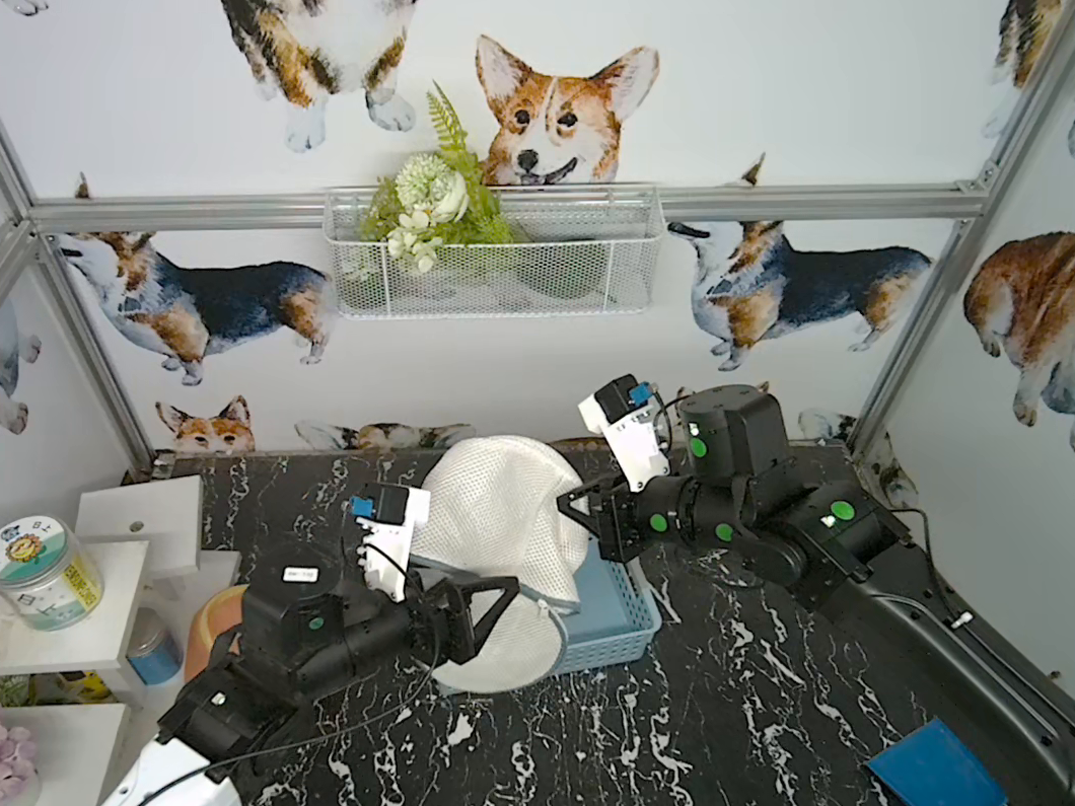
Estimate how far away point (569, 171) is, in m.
0.936
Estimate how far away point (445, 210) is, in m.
0.787
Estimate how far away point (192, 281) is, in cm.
102.6
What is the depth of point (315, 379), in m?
1.163
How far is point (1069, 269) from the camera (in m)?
0.857
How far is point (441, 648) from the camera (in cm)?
59.4
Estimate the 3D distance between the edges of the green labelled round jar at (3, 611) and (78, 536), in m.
0.099
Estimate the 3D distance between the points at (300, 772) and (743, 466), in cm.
63.7
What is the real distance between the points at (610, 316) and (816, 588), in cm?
51.5
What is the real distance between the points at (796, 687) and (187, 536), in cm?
79.0
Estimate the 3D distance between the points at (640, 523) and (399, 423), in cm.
68.2
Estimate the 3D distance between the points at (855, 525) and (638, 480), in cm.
17.4
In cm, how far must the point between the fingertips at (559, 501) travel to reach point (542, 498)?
2.3
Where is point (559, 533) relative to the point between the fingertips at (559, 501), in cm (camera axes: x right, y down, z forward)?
0.1, 3.1, 0.8
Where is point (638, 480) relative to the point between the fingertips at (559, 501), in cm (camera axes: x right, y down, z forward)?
5.5, -1.6, -9.4
